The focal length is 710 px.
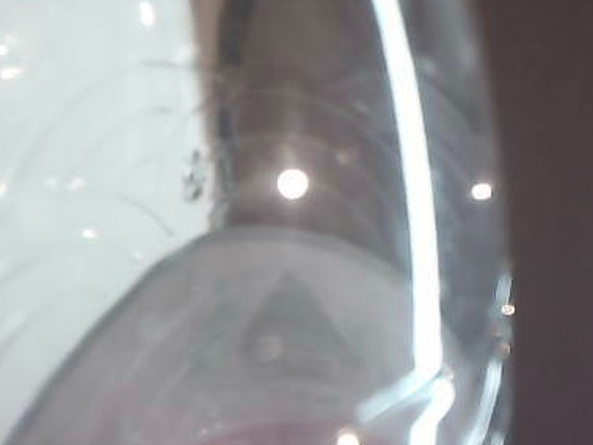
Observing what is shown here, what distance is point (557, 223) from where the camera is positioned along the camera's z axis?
0.39 meters

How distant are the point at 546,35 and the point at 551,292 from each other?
143 millimetres

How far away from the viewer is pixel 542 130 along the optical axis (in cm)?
39.1

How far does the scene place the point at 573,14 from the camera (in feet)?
1.24

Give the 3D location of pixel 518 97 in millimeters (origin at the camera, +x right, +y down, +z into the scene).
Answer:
(125, -70, 393)

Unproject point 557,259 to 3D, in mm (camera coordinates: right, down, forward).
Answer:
(146, 21, 396)

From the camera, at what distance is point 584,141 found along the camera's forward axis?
0.39 m

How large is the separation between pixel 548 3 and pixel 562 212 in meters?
0.12

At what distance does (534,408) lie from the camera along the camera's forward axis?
0.41 meters

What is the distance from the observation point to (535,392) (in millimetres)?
409

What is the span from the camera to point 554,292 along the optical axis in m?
0.40

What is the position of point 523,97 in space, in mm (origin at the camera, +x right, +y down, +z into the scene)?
(127, -70, 393)

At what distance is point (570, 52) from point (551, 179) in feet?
0.23

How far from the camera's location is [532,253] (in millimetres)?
400

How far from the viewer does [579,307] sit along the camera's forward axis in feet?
1.30
